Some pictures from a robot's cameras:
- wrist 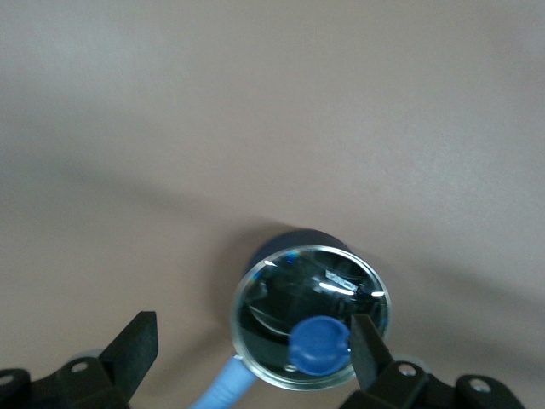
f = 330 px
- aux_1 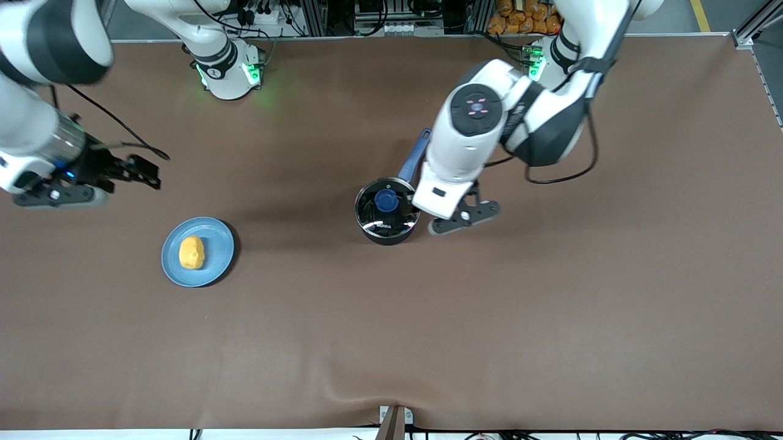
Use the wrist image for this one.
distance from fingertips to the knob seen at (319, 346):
0.17 meters.
